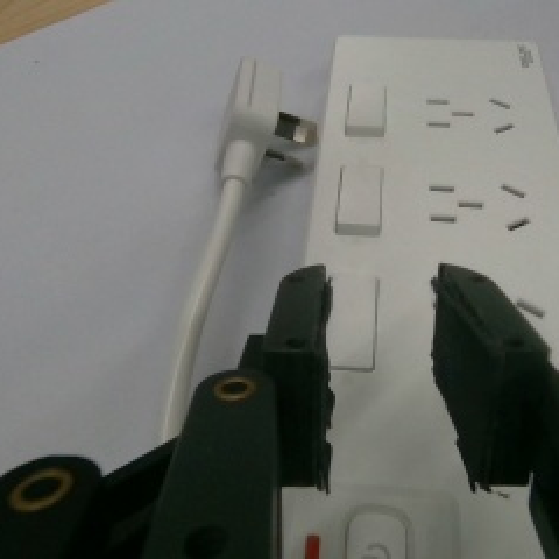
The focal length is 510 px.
[request] From the camera's view, to catch the power strip at (443, 189) before it topples sideways into the switch at (359, 180), put the support on its left or right side?
[reply] Left.
[request] A tool is carried from the power strip at (443, 189) straight over to the switch at (359, 180). Does it head left or right in the picture?
[reply] Left.
